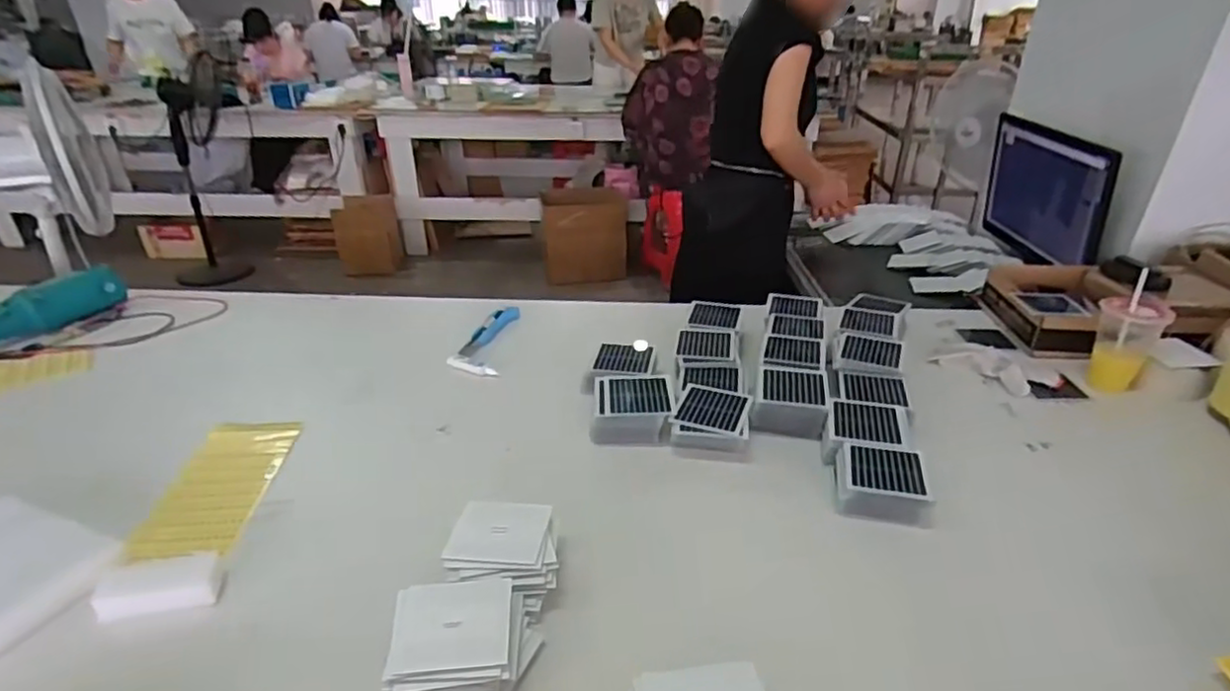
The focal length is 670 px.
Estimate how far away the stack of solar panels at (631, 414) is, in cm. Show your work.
Edges: (593, 409), (672, 409)
Physical size across the line of sight ≈ 10.4 cm
Size in the image = 672 − 593 = 79 px
Depth = focal length × physical size / size in the image = 670 × 10.4 / 79 = 88.2 cm
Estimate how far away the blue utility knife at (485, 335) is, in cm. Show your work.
Edges: (459, 356), (515, 307)
Physical size across the line of sight ≈ 12.6 cm
Size in the image = √((515 − 459)² + (356 − 307)²) = 74 px
Depth = focal length × physical size / size in the image = 670 × 12.6 / 74 = 114.1 cm
